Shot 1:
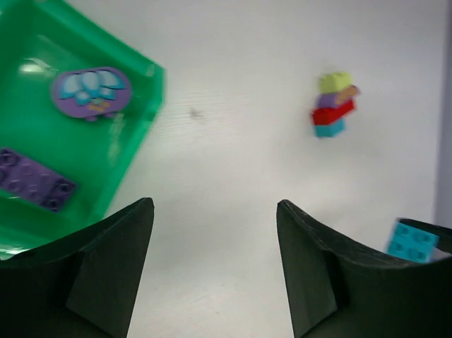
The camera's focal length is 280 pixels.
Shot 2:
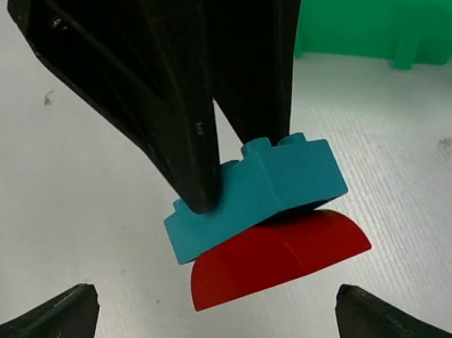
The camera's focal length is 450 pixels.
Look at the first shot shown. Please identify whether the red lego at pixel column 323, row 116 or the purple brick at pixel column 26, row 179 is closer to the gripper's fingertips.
purple brick
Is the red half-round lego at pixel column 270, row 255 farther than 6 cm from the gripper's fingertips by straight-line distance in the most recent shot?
No
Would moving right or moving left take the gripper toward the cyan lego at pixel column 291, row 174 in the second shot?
right
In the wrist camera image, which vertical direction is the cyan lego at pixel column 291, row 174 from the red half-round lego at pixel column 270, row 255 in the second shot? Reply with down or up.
up
